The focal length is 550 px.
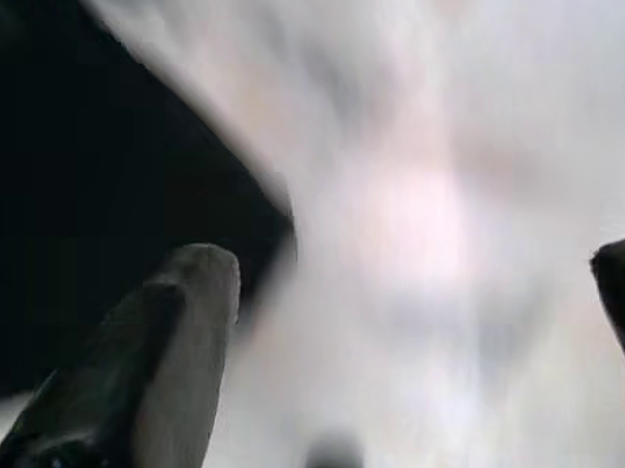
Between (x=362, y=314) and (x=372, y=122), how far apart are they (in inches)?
10.16

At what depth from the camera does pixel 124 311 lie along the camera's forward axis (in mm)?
74

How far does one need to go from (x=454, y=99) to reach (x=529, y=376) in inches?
14.64

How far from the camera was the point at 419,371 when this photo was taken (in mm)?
660

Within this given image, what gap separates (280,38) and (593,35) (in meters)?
0.442

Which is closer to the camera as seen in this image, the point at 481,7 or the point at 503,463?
the point at 503,463

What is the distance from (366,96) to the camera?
2.448 ft

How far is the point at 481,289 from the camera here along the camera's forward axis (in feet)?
2.212

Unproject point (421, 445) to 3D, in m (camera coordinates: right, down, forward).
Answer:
(0.128, 0.245, 0.641)

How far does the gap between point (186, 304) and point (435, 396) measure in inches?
24.69

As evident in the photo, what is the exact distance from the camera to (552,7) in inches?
29.41

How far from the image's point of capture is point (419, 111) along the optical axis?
73.8cm

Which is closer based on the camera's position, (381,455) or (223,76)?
(381,455)

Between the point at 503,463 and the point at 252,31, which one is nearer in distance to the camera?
the point at 503,463

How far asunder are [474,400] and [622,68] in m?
0.500

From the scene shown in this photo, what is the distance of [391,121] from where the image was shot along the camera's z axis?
2.419ft

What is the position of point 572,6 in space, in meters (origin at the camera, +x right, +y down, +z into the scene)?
(0.370, -0.325, 0.746)

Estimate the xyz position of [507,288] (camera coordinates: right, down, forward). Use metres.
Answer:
(0.243, 0.067, 0.674)

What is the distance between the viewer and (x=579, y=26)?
2.437 ft

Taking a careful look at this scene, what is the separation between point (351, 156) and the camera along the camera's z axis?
0.729 m

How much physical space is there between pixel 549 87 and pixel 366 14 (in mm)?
277
